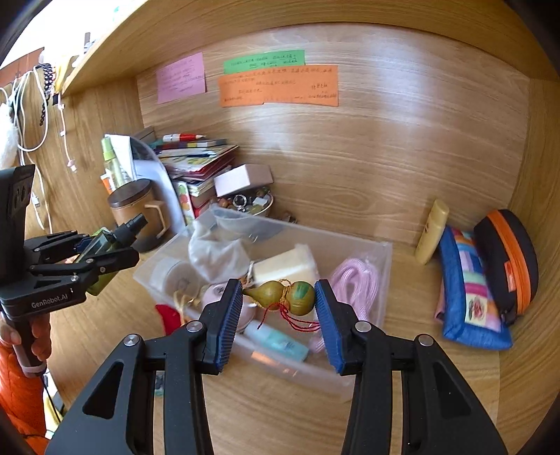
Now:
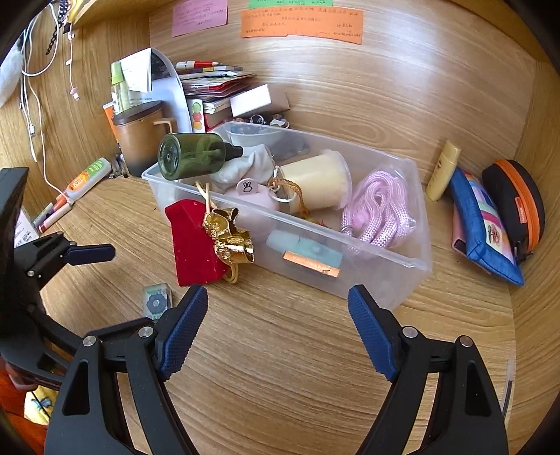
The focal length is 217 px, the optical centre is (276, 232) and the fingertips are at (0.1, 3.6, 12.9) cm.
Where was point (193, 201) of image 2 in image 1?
[174, 310]
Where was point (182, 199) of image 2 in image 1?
[166, 305]
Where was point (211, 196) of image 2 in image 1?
[185, 311]
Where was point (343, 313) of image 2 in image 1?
[305, 398]
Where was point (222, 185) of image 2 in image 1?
[201, 286]
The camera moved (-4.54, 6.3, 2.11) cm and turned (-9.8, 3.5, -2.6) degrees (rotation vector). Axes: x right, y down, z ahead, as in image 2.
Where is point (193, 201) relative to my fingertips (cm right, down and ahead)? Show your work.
In image 1: (174, 310)
Lens distortion: too large to triangulate
Estimated depth: about 16.4 cm
Right of the camera: about -6.6 cm
Down from the camera: about -2.5 cm
Offset = (right, down, depth) - fingertips = (-6.6, -2.5, 16.4) - (0.1, 3.6, 12.9) = (-6.7, -6.1, 3.5) cm
Between the fingers? no
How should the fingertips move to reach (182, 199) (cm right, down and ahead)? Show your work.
In image 1: (166, 305)
Lens distortion: too large to triangulate
Estimated depth: about 17.1 cm
Right of the camera: about -8.0 cm
Down from the camera: about -2.8 cm
Offset = (right, down, depth) - fingertips = (-8.0, -2.8, 17.1) - (0.1, 3.6, 12.9) = (-8.1, -6.4, 4.2) cm
Between the fingers? no
